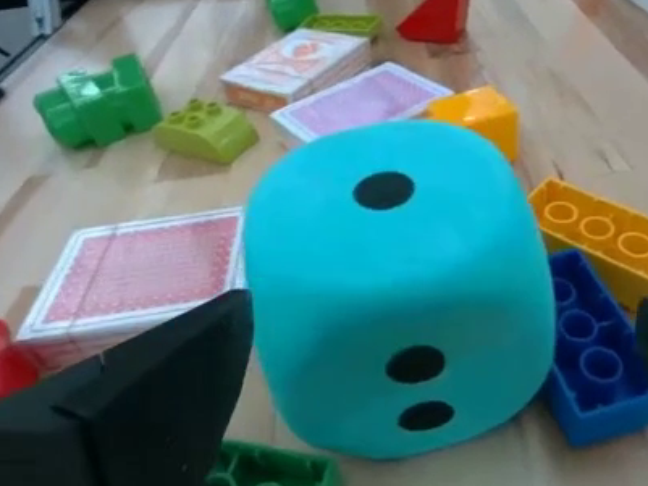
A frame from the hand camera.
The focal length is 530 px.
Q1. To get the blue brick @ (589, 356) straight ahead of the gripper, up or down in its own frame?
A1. Down.

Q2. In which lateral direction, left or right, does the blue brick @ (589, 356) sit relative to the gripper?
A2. Right.

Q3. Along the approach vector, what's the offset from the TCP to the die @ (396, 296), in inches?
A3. 0.4 inches.

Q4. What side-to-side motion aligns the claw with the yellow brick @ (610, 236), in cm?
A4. Right: 7.1 centimetres.

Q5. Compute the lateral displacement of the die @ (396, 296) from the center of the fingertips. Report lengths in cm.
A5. Left: 1.1 centimetres.

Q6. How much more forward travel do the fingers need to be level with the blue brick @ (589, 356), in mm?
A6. 45 millimetres.

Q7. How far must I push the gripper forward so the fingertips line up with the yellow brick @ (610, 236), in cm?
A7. 9.4 centimetres.

